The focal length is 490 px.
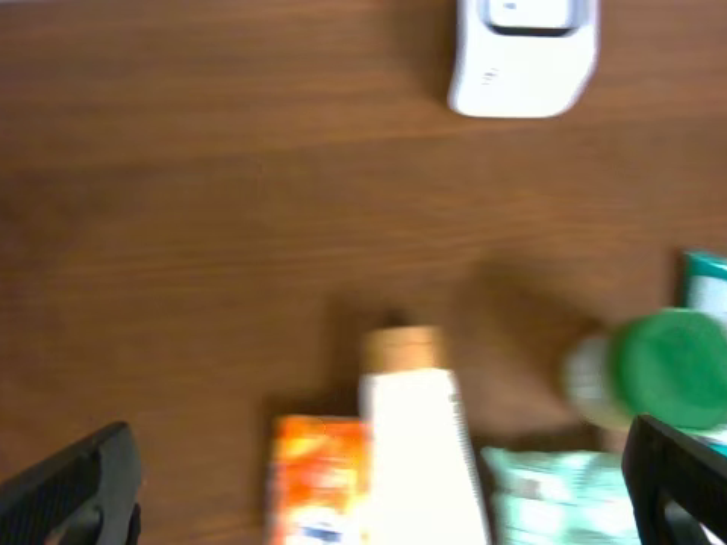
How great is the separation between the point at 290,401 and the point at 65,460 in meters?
0.244

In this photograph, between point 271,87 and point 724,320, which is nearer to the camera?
point 724,320

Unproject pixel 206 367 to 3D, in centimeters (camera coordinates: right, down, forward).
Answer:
(-10.1, 6.1, 32.2)

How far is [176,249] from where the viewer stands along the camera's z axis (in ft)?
1.126

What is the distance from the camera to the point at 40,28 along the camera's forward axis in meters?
0.388

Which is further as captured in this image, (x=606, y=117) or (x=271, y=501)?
(x=606, y=117)

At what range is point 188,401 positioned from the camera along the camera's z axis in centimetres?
31.6

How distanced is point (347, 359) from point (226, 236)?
0.120 meters

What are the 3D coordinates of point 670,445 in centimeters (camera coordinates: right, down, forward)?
(5.0, 2.8, 7.8)

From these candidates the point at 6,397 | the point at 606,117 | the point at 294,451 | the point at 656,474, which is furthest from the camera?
the point at 606,117

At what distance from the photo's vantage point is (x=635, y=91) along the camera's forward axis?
395 mm

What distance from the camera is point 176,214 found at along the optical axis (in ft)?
1.148

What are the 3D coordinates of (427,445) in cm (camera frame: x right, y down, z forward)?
(3.6, 9.7, 27.4)

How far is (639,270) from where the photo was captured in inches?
13.83

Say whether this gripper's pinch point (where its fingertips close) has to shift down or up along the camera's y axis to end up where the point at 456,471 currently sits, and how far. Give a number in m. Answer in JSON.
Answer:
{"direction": "down", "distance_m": 0.078}

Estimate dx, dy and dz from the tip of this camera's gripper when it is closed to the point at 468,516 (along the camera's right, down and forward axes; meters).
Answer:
(0.055, 0.102, 0.174)

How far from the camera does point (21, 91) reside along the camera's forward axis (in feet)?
1.220

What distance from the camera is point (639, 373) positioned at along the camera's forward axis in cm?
24.7

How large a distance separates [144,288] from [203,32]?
209mm

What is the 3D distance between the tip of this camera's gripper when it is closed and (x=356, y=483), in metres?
0.200

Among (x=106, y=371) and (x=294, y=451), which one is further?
(x=106, y=371)

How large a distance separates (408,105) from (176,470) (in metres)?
0.302

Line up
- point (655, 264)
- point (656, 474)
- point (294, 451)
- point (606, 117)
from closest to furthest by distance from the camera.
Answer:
point (656, 474) → point (294, 451) → point (655, 264) → point (606, 117)

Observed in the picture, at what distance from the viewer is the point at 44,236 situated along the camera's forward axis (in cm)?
34.2

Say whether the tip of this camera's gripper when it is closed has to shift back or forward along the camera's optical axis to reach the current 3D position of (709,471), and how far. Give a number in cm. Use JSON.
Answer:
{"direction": "back", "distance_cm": 2.6}

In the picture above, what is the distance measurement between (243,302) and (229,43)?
21.0 cm

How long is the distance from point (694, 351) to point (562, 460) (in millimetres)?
99
